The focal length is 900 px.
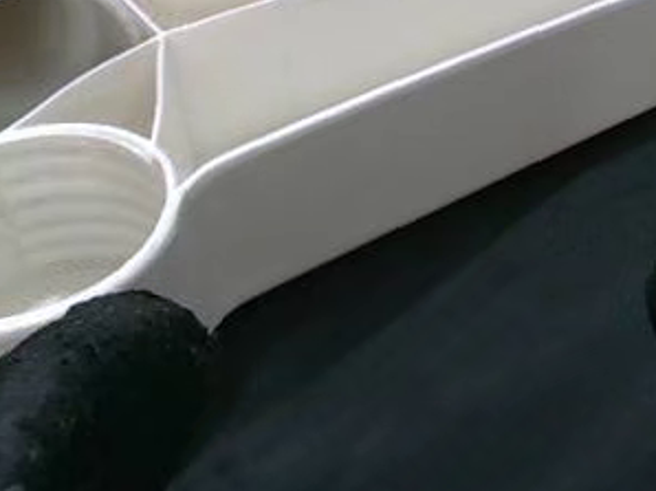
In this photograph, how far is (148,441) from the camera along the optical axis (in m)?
0.087

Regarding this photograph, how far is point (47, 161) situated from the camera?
0.507 ft

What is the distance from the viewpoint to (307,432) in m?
0.160

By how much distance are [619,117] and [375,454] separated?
105 millimetres

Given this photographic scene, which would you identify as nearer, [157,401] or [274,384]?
[157,401]

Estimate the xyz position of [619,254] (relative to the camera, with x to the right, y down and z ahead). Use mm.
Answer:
(62, 2, 186)

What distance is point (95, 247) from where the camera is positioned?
0.164m

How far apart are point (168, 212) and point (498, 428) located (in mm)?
67

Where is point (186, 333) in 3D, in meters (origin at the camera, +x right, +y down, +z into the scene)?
(-0.015, 0.009, 0.098)

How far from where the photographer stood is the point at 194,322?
10.3 centimetres

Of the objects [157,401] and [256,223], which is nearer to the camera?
[157,401]

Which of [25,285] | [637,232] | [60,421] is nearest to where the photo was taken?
[60,421]

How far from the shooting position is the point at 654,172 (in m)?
0.206

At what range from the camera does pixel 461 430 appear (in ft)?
0.514

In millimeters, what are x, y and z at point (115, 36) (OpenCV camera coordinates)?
(-46, -46, 201)

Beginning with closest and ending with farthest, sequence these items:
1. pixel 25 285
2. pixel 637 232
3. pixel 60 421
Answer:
pixel 60 421 → pixel 25 285 → pixel 637 232

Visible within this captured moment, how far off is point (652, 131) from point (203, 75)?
0.361 ft

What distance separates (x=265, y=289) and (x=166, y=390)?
0.084m

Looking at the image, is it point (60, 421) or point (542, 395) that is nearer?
point (60, 421)

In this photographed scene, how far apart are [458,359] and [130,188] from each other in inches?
2.64

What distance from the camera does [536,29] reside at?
17.6 cm

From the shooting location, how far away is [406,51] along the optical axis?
0.711ft
